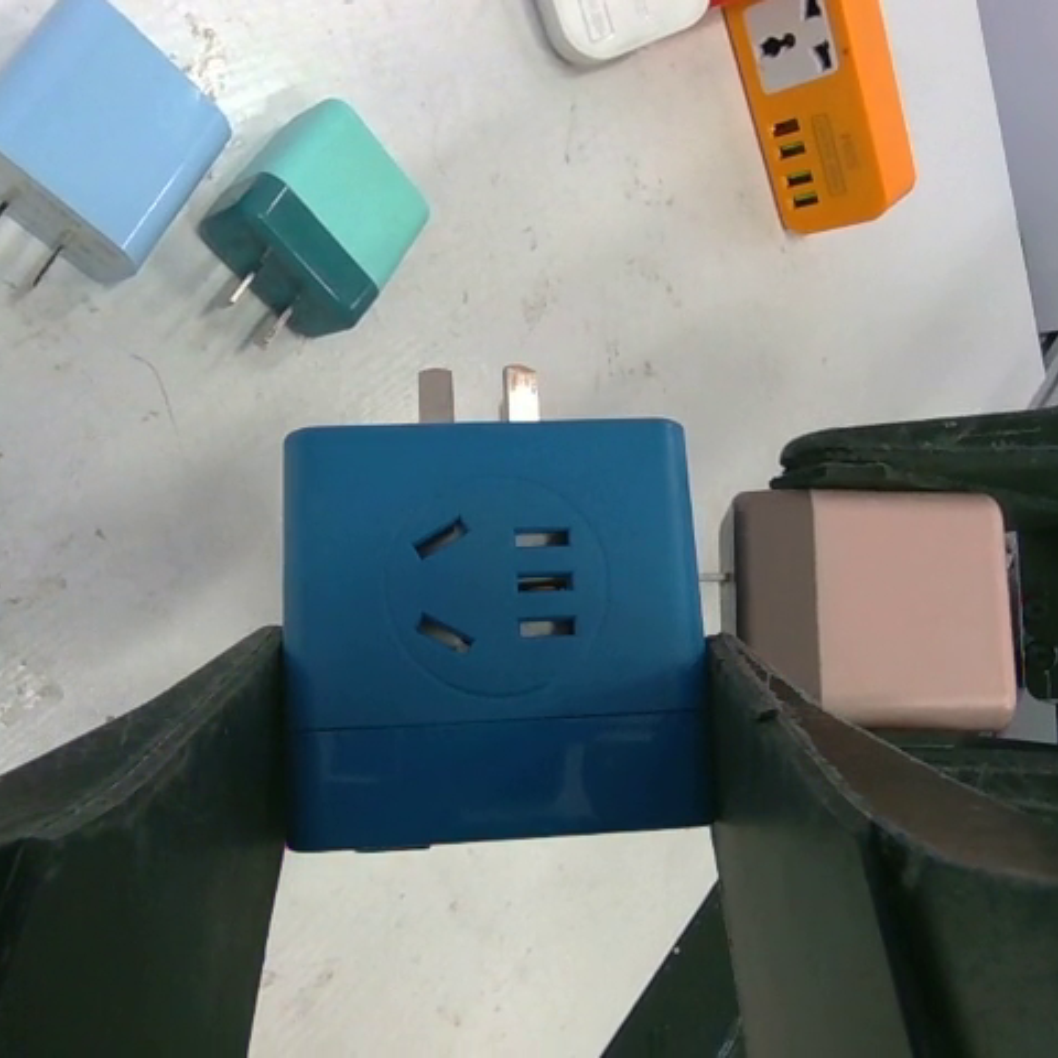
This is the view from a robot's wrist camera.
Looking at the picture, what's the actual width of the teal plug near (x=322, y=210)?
Around 5 centimetres, I'd say.
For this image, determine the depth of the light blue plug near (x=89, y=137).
It's roughly 19 centimetres from the lens.
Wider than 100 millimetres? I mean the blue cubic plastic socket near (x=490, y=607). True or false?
False
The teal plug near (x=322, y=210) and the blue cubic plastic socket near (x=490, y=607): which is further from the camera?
The teal plug is further.
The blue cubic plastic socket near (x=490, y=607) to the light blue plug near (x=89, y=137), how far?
Looks like 14 centimetres.
